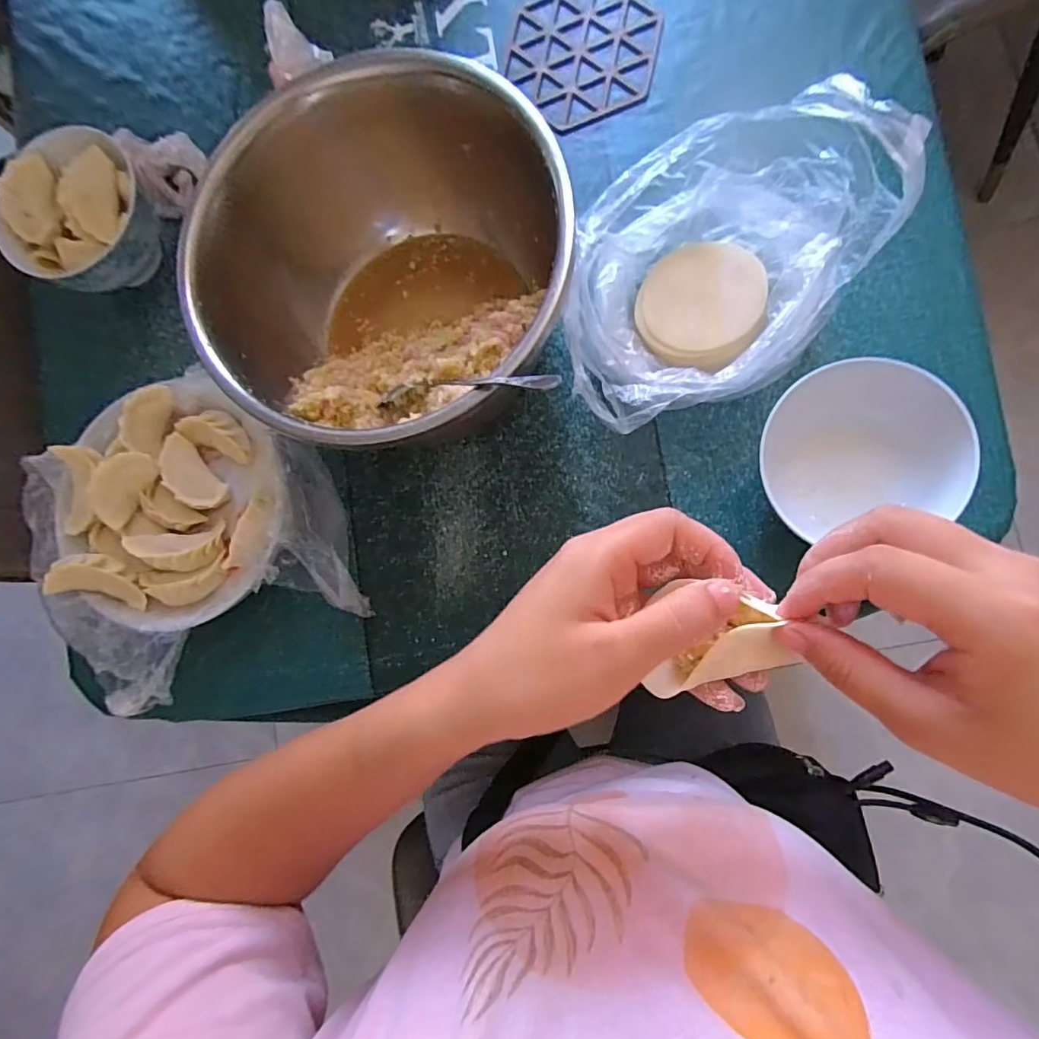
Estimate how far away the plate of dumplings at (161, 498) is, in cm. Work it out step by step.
Opposite edges: (57, 497), (283, 497)
True span ≈ 17.6 cm
Span in pixels = 283 - 57 = 226 px
Focal length ≈ 540 px
Distance = focal length · true span / span in pixels = 540 · 17.6 / 226 = 42.1 cm
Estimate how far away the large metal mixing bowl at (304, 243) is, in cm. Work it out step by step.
Opposite edges: (177, 248), (573, 248)
True span ≈ 28.7 cm
Span in pixels = 573 - 177 = 396 px
Distance = focal length · true span / span in pixels = 540 · 28.7 / 396 = 39.1 cm
